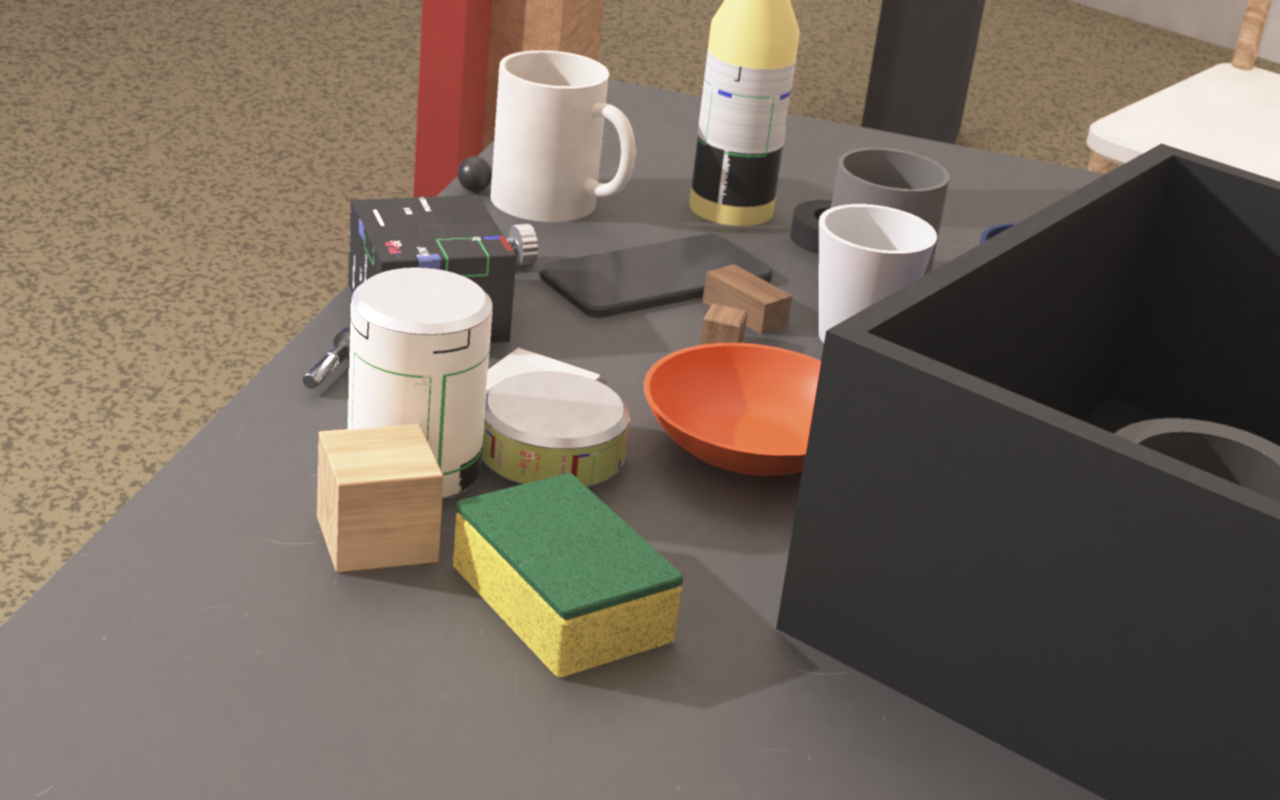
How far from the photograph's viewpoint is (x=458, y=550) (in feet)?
3.15

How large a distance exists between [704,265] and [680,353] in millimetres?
191

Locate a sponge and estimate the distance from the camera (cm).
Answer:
(566, 573), 90.5 cm

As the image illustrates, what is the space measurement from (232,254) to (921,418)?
2.00m

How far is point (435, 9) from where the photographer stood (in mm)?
2443

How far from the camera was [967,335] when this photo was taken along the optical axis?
0.97m

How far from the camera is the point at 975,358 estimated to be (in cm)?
99.6

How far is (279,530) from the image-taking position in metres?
0.98

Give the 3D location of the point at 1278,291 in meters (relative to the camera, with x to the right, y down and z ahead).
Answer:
(0.379, -0.064, 1.117)

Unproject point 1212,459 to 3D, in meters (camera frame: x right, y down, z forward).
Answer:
(0.285, 0.030, 0.936)

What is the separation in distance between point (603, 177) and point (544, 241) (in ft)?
0.45

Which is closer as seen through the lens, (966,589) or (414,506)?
(966,589)

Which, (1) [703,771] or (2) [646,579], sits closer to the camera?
(1) [703,771]

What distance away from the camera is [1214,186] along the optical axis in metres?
1.12

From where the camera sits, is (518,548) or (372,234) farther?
(372,234)

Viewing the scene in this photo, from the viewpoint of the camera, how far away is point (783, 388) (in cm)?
114.6

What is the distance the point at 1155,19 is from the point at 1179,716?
3.64 m

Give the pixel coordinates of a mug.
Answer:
(554, 137)

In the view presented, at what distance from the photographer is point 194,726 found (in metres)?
0.84
